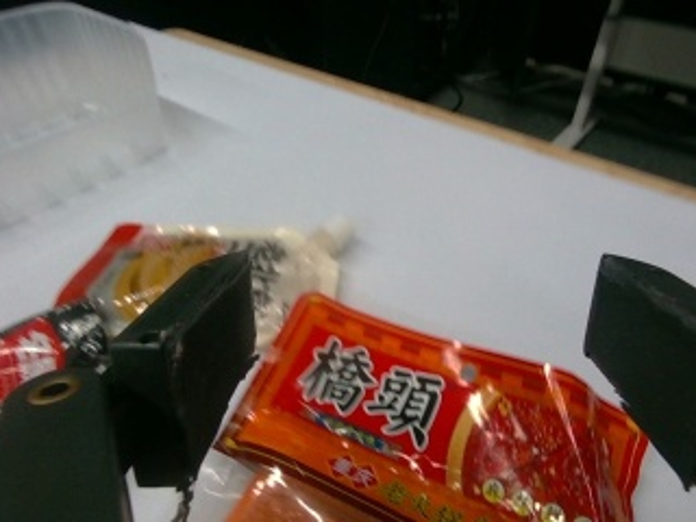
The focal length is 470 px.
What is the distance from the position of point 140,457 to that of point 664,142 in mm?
1929

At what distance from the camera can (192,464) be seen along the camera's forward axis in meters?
0.07

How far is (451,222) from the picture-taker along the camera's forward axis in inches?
12.84

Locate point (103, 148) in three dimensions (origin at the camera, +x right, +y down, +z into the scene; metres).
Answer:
(-0.184, -0.085, 0.365)

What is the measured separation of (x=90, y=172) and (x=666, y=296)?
39.1cm

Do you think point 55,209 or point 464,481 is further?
point 55,209

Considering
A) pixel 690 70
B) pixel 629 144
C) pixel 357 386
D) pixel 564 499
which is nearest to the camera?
pixel 564 499

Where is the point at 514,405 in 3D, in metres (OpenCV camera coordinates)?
(0.071, 0.062, 0.198)

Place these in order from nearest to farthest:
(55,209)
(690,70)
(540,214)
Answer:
(540,214) → (55,209) → (690,70)

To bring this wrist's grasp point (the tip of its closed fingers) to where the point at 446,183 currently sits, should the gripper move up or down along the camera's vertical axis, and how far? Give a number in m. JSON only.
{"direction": "up", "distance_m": 0.068}

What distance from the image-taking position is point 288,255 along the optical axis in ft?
0.94

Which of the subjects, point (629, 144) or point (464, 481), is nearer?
point (464, 481)

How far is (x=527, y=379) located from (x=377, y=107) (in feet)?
1.07

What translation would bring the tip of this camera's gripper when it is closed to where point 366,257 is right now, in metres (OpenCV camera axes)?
(-0.002, -0.011, 0.193)

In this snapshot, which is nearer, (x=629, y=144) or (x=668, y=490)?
(x=668, y=490)

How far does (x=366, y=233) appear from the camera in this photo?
0.32 m

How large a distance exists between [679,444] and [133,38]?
0.42 metres

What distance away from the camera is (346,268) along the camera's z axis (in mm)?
298

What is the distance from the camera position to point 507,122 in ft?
5.57

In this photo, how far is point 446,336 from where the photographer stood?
0.26m

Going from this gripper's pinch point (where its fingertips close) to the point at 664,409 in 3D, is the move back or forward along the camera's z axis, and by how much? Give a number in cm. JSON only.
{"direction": "back", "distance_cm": 3.7}

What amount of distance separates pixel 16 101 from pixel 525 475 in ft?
1.59

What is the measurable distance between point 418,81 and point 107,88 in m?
1.49

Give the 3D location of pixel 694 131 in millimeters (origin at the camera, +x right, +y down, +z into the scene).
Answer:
(1242, -464, 1614)

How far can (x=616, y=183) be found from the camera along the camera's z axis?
0.35 metres

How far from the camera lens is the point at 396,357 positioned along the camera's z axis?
225mm

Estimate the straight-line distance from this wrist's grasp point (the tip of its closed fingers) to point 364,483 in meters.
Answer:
0.11
